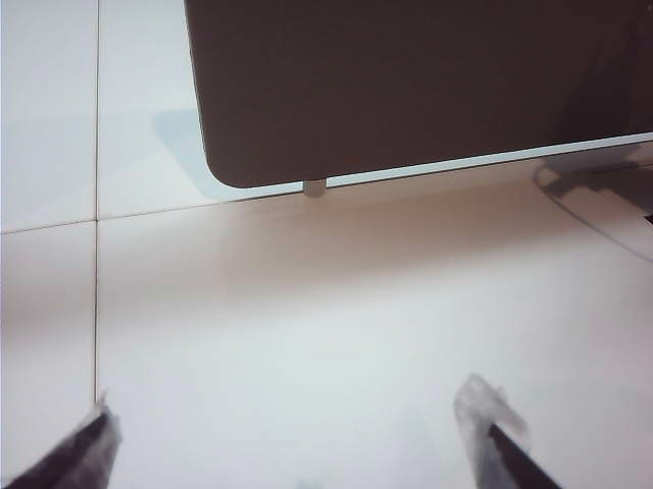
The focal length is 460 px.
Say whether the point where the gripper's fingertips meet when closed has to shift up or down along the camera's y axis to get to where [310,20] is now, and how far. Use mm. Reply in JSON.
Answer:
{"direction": "up", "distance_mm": 199}

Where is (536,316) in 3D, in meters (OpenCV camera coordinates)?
(0.160, 0.056, 0.369)

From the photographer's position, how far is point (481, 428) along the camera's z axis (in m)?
0.298

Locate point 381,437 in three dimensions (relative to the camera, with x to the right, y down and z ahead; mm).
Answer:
(29, 120, 289)

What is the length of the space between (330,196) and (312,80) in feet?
0.414

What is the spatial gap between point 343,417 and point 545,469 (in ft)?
0.414

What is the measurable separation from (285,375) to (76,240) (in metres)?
0.220

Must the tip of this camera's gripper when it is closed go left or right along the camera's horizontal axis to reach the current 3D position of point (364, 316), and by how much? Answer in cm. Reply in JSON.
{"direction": "right", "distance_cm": 3.2}

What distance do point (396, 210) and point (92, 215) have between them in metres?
0.280

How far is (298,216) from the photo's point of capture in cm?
43.6

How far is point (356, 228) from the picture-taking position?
430 millimetres

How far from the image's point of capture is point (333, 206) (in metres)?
0.452

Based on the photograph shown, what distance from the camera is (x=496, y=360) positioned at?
1.106 feet

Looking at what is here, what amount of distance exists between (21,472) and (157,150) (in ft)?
1.092

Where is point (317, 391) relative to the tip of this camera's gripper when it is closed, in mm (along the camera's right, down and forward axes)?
(-2, 59, 213)

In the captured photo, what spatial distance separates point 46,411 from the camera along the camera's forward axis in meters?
0.285

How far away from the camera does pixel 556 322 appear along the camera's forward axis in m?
0.366

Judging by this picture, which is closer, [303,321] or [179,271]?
[303,321]

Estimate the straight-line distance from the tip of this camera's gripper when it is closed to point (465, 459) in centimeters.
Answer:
22.7

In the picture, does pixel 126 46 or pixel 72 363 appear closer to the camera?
pixel 72 363

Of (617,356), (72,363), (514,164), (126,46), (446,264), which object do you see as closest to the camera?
(72,363)

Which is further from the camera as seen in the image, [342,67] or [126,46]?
[126,46]

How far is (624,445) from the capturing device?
297 millimetres

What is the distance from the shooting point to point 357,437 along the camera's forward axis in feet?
0.945

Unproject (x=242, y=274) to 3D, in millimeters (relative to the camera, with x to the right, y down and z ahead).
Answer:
(-76, 24, 378)

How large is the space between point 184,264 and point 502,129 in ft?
1.096

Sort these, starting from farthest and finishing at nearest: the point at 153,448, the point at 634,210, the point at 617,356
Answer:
the point at 634,210
the point at 617,356
the point at 153,448
